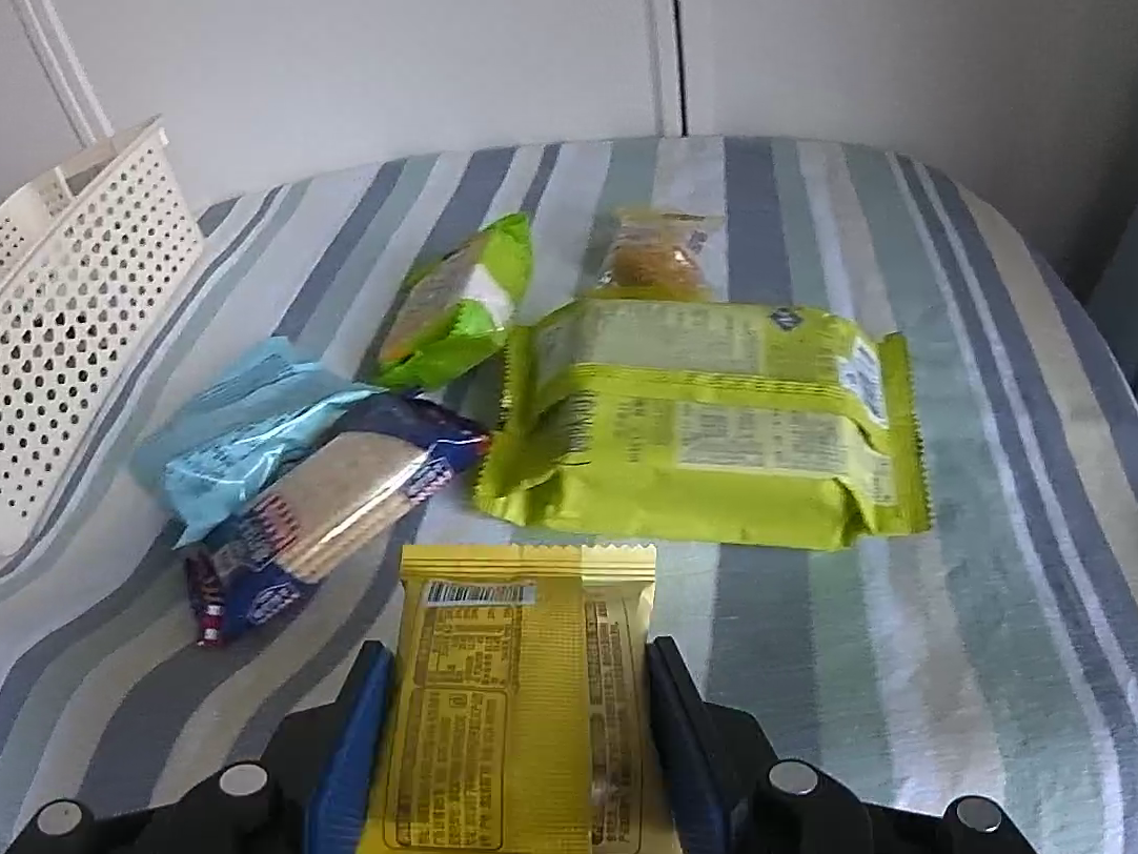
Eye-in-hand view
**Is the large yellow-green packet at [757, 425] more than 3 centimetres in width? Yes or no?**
yes

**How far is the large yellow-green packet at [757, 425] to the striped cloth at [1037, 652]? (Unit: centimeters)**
11.3 centimetres

